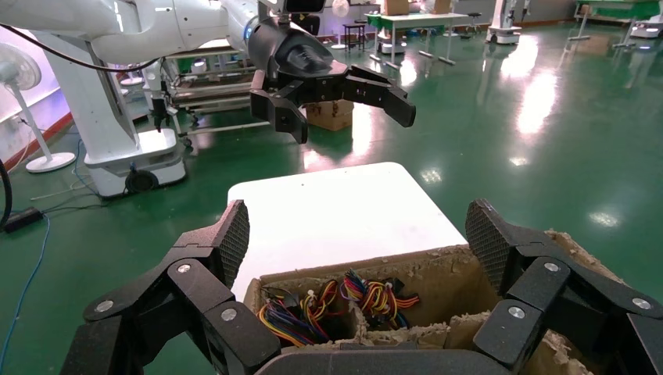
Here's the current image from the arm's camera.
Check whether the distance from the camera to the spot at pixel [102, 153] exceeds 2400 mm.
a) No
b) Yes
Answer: a) No
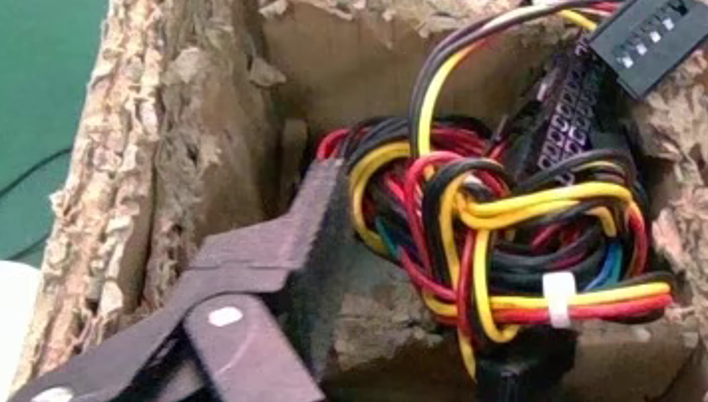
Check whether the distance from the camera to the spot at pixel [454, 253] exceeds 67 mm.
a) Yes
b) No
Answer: a) Yes
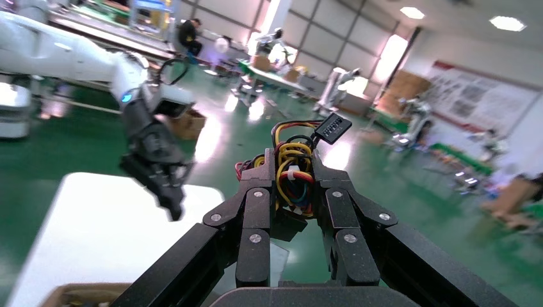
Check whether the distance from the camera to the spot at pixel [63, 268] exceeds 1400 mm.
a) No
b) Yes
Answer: a) No
